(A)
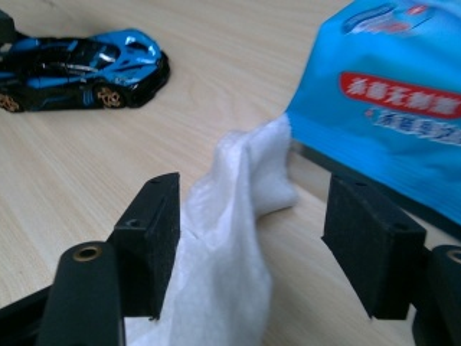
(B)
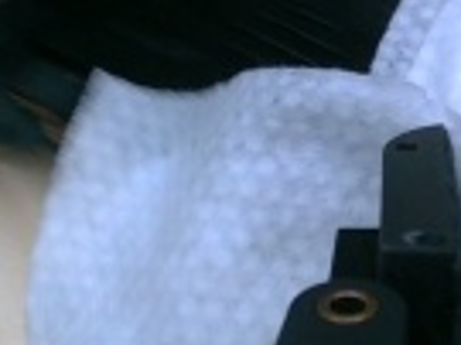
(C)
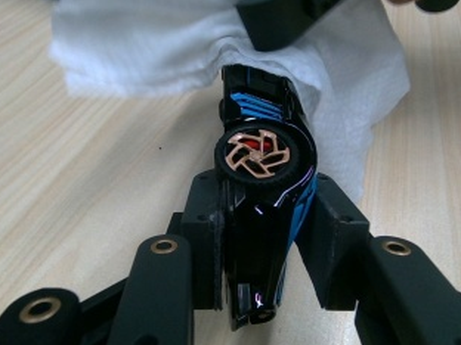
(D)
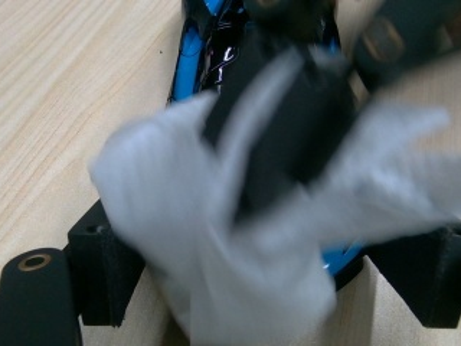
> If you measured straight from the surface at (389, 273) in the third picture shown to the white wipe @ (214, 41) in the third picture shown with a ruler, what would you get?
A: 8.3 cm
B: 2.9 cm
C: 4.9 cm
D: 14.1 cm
A
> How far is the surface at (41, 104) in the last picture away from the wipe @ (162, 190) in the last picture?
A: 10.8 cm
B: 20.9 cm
A
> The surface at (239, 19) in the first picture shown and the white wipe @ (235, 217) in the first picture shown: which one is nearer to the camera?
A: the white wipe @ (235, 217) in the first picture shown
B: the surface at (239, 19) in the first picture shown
A
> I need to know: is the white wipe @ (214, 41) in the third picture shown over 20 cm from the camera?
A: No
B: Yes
A
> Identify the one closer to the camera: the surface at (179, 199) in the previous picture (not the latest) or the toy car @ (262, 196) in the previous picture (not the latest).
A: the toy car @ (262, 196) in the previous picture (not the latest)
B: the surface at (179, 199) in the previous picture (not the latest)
A
